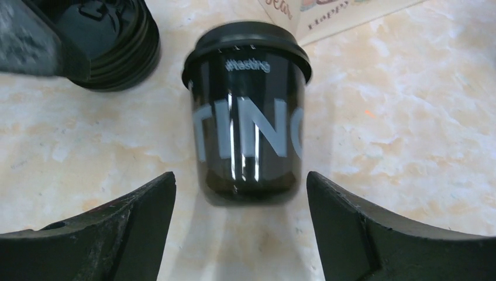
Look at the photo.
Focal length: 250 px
How far left or right should I steer the arm to line up with the cup near (247, 72)? A rough figure will do. Tell me briefly. Roughly 3 mm right.
Robot, how far are your fingertips from the black lid near (240, 33)? A rough figure will do. Tell me briefly. I estimate 83 mm.
find the forward offset of the cup near (247, 72) from the fingertips along the approach axis
A rough figure will do. Tell me briefly. Around 39 mm to go.
